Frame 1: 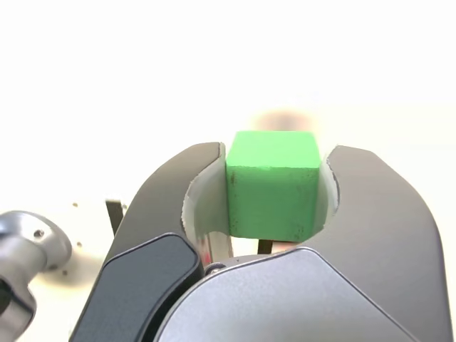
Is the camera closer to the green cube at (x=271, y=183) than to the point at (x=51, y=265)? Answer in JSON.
{"value": true}
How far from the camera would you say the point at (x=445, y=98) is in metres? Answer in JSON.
{"value_m": 0.257}
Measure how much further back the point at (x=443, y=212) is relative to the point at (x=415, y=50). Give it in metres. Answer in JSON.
{"value_m": 0.076}
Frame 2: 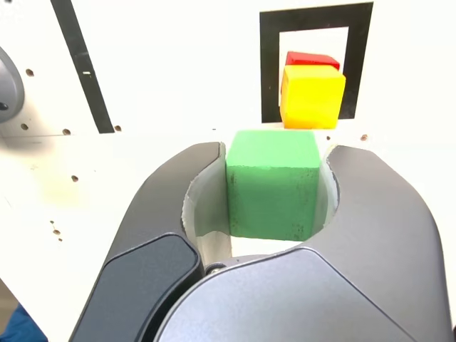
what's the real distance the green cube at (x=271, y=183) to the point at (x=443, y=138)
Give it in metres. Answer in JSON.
{"value_m": 0.295}
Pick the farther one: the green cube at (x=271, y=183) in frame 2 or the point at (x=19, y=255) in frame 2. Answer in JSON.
{"value": "point at (x=19, y=255) in frame 2"}
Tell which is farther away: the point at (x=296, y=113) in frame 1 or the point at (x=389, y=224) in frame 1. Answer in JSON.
{"value": "point at (x=296, y=113) in frame 1"}
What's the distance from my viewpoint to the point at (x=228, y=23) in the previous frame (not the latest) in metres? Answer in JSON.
{"value_m": 0.239}
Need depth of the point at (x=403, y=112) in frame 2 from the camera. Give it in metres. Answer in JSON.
{"value_m": 0.286}
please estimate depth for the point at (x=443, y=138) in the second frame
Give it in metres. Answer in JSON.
{"value_m": 0.298}
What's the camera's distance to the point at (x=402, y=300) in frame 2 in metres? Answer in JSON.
{"value_m": 0.050}
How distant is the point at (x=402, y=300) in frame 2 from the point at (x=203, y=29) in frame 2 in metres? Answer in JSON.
{"value_m": 0.266}
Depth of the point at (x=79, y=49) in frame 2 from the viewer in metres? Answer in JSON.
{"value_m": 0.276}
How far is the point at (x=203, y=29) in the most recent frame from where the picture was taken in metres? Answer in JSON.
{"value_m": 0.259}
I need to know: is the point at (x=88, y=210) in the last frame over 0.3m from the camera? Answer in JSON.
{"value": true}
